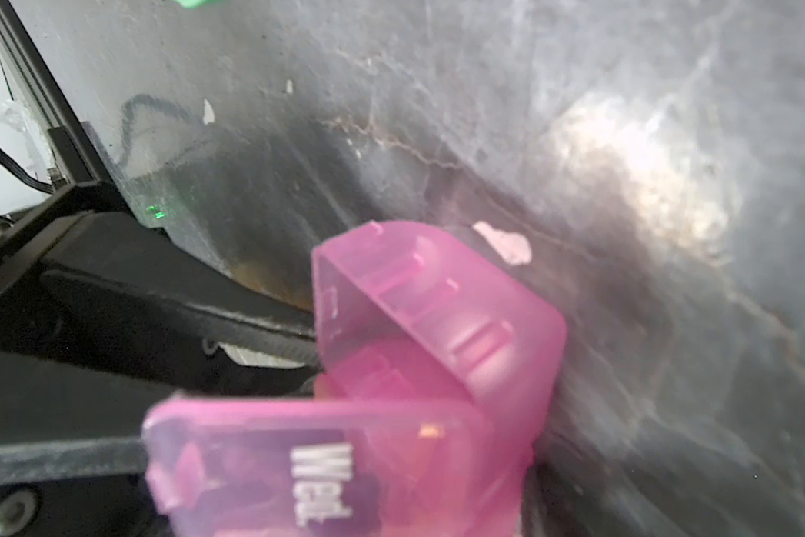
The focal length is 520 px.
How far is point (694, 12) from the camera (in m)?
0.053
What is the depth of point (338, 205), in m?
0.118
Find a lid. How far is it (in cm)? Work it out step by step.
Pixel: (267, 475)
Edge pixels: (147, 475), (475, 478)
Apparent size = √((475 - 147)² + (478 - 475)²) = 328 px
Physical size ≈ 4.9 cm
Depth = focal length · physical size / apparent size = 520 · 4.9 / 328 = 7.8 cm
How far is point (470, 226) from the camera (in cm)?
8.8
